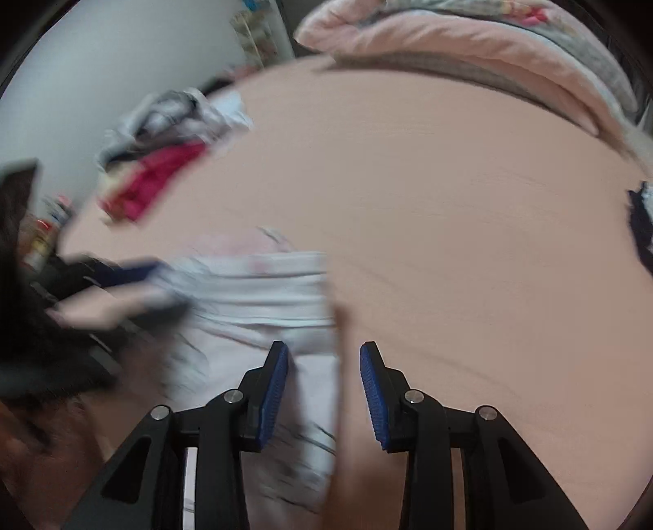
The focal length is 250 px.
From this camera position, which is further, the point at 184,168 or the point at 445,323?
the point at 184,168

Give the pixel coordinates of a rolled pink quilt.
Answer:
(449, 37)

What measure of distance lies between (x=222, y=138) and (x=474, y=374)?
43.6 cm

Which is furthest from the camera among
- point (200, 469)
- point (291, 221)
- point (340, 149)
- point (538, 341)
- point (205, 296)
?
point (340, 149)

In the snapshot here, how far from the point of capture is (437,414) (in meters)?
0.064

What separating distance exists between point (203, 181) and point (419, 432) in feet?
1.012

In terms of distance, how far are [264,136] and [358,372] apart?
308 millimetres

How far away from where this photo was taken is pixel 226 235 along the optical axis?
18.3cm

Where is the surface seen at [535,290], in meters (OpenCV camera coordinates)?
(0.109, 0.004, 0.097)

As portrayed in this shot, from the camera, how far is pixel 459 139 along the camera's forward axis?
182 mm

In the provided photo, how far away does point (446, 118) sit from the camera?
0.211 metres

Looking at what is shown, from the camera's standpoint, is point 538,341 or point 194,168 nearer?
point 538,341

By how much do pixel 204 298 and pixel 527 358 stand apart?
0.173 meters

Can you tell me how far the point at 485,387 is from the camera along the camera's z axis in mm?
84

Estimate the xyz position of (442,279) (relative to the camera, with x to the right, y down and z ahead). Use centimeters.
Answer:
(5.8, -0.2, 11.7)

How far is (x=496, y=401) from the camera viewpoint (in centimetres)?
7.9

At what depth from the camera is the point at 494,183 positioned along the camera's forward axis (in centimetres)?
14.2

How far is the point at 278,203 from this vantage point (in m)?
0.186
